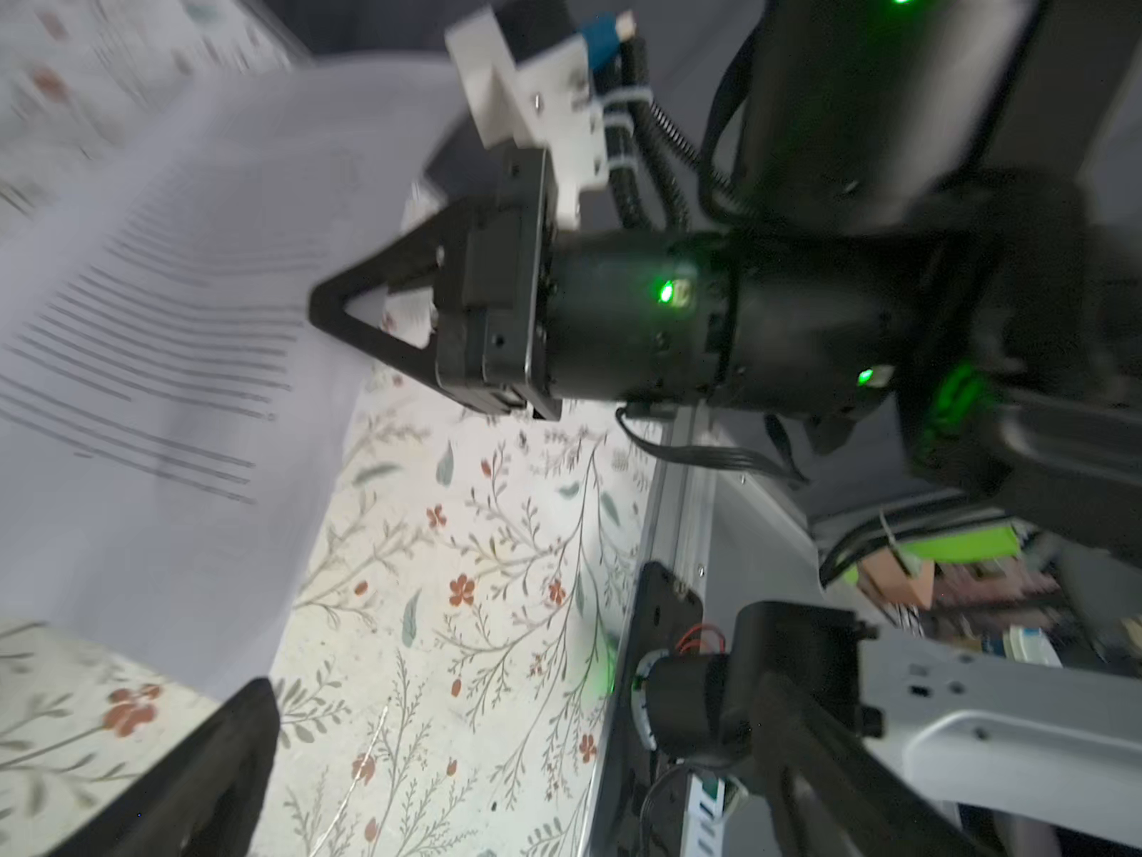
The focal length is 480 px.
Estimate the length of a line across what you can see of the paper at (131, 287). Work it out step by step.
True size ≈ 30.5 cm
Endpoints: (16, 613), (203, 84)
Apparent size = √((203 − 16)² + (613 − 84)²) = 561 px
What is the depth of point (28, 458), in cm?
20.4
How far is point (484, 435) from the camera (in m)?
0.355
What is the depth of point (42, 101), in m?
0.257
